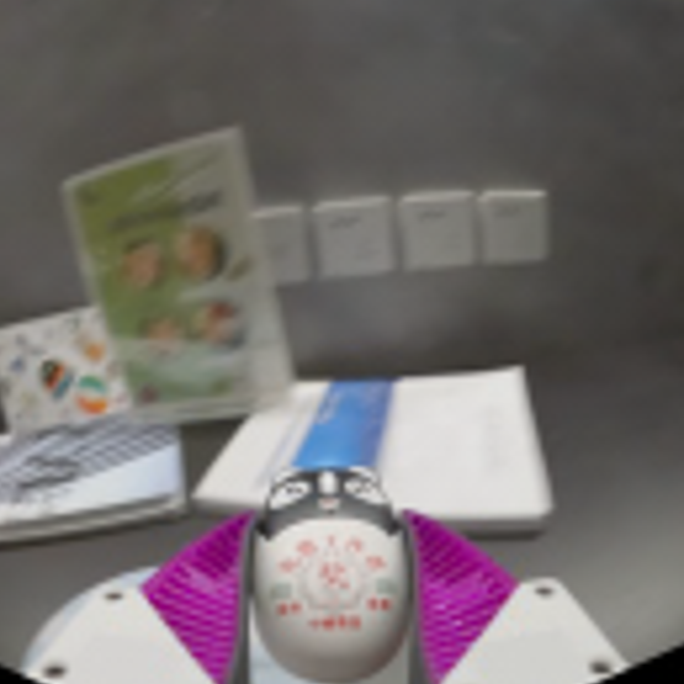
How big is the depth gap between the point at (315,426) and the point at (18,623) (centimetres)? About 22.4 cm.
Give me the range from the camera to the point at (114,204). [centimetres] About 44.4 cm.
distance the point at (644,331) and the point at (29,209)
[centimetres] About 91.3 cm.
